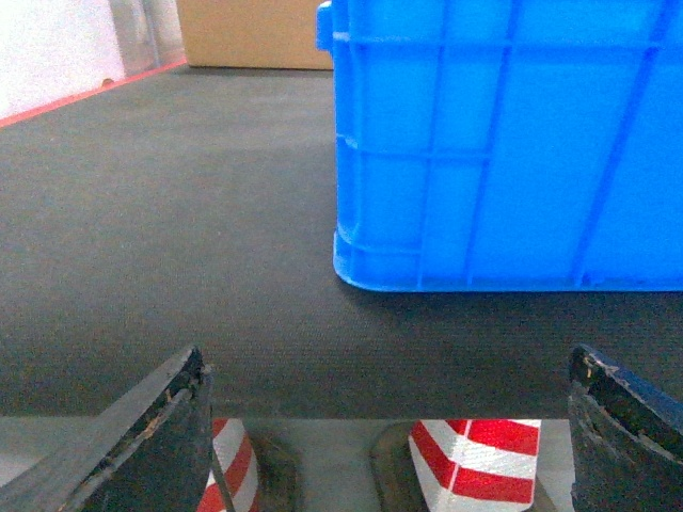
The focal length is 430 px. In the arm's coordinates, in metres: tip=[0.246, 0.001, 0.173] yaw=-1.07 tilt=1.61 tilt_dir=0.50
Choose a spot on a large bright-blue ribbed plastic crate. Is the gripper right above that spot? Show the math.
Large bright-blue ribbed plastic crate: at (502, 138)
Spot straight below the gripper: below the picture
Error right in the picture ≈ 0.062 m
Error up in the picture ≈ 0.126 m
Picture right, in the arm's axes = (cos(yaw), sin(yaw)) = (cos(-1.07), sin(-1.07)) = (0.480, -0.877)
Picture up, in the arm's axes = (-sin(yaw), cos(yaw)) = (0.877, 0.480)
Move = error right · picture right + error up · picture up = 0.062 · (0.480, -0.877) + 0.126 · (0.877, 0.480) = (0.140, 0.006) m
Target = tip + move = (0.246, 0.001) + (0.140, 0.006) = (0.386, 0.007) m
Distance to move = √(0.140² + 0.006²) = 0.140 m
Lined up (within 0.02 m)? 0.140 ≥ 0.02, so no
